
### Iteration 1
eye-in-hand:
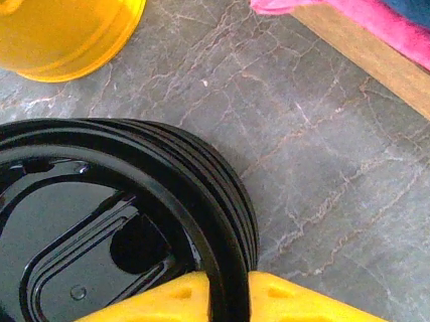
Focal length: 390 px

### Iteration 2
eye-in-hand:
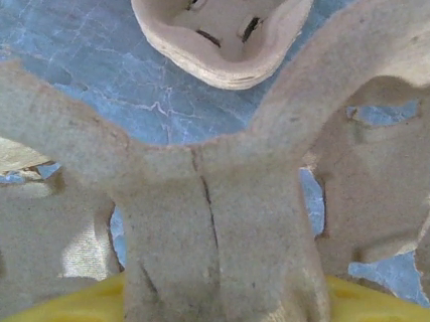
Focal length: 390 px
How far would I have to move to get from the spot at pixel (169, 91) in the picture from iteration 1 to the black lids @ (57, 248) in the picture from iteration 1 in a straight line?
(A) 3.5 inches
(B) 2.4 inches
(A) 3.5 inches
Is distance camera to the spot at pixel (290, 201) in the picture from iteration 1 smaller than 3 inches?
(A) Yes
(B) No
(B) No

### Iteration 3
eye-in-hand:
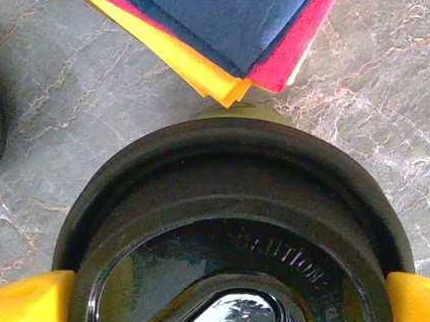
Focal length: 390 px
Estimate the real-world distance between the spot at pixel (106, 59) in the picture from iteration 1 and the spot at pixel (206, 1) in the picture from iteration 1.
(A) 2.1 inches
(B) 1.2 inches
(A) 2.1 inches
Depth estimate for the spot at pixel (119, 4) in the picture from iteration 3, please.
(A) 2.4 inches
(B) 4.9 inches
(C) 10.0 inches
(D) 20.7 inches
(B) 4.9 inches
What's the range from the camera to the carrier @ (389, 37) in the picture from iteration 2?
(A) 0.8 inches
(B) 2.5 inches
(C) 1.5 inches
(B) 2.5 inches
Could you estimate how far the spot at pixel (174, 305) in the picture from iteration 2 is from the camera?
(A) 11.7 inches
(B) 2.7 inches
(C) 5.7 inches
(B) 2.7 inches
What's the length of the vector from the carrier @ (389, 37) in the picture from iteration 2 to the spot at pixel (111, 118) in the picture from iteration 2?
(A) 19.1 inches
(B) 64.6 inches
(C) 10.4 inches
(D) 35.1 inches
(C) 10.4 inches
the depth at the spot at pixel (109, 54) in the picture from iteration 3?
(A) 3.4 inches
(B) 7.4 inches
(B) 7.4 inches
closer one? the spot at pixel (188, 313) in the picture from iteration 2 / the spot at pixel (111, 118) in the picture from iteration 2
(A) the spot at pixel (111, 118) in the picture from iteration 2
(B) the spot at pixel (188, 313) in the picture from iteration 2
(B) the spot at pixel (188, 313) in the picture from iteration 2
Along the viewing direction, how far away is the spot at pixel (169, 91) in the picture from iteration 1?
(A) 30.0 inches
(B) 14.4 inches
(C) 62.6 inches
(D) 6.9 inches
(D) 6.9 inches
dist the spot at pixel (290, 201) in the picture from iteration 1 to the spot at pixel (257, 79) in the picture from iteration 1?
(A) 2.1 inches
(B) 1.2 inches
(A) 2.1 inches
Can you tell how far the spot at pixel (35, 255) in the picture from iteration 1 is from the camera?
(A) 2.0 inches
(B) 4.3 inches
(B) 4.3 inches
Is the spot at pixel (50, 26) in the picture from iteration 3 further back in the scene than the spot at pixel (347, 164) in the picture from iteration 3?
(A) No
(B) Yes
(B) Yes
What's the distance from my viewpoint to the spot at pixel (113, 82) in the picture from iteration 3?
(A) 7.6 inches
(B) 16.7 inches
(A) 7.6 inches
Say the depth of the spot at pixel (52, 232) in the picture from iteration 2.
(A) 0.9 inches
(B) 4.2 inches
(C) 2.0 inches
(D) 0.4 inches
(B) 4.2 inches
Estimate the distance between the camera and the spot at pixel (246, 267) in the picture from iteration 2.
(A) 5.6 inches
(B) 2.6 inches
(B) 2.6 inches
